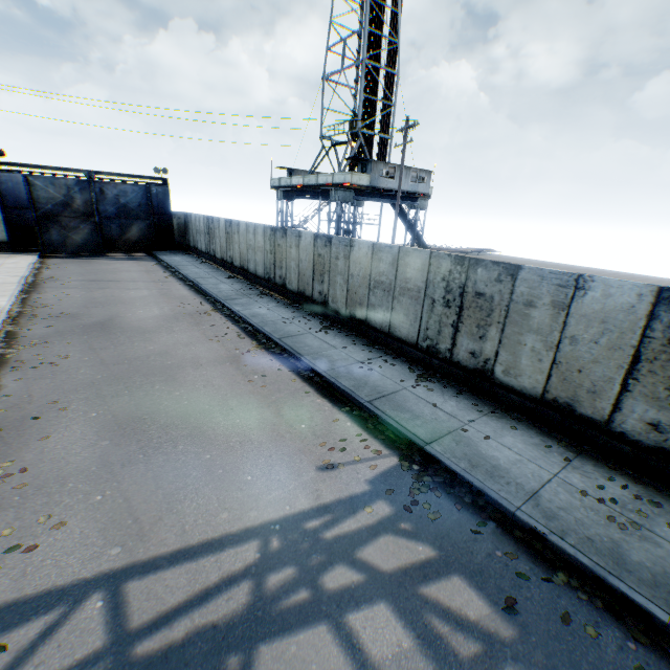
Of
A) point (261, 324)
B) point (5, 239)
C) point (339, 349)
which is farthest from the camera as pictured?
point (5, 239)

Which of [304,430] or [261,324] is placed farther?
[261,324]

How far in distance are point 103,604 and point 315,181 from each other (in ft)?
94.1

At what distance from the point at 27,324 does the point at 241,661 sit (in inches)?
543

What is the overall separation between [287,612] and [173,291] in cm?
1689

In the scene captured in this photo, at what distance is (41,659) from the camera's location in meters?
3.44

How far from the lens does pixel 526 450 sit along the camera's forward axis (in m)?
6.79

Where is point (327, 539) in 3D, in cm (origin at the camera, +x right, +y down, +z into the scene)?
(-11, 299, 489)

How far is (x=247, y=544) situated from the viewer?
4742 mm

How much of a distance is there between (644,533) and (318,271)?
39.3 feet

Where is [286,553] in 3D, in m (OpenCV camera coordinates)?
(-0.68, 3.04, 4.66)

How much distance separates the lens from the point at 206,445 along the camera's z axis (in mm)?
6637

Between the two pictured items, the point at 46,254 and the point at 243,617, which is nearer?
the point at 243,617

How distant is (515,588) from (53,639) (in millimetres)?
5456

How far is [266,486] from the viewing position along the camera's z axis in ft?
18.9

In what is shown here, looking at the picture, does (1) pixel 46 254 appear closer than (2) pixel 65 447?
No

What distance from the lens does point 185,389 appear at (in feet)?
28.0

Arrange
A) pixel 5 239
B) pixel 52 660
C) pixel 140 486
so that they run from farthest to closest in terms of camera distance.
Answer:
pixel 5 239, pixel 140 486, pixel 52 660

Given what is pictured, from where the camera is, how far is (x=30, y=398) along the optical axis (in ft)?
25.5

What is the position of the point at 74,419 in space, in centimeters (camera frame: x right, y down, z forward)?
(-555, 180, 715)

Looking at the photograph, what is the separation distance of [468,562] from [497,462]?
2.25m

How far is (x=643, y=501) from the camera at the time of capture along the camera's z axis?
5699 millimetres

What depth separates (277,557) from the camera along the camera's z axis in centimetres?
460
